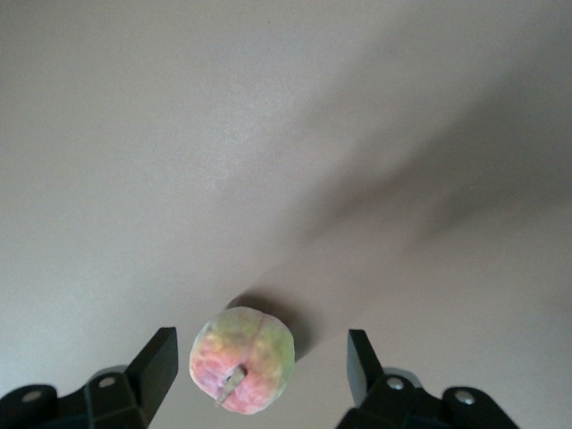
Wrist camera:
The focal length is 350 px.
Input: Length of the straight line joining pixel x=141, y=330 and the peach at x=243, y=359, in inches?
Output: 5.7 in.
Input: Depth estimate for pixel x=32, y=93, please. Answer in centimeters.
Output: 26.4 cm.
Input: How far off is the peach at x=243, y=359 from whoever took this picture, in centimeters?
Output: 22.3 cm.
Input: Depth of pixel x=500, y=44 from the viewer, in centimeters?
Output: 20.6 cm.
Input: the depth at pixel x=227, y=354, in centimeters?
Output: 22.2 cm.
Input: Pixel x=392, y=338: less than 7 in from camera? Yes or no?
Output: No.
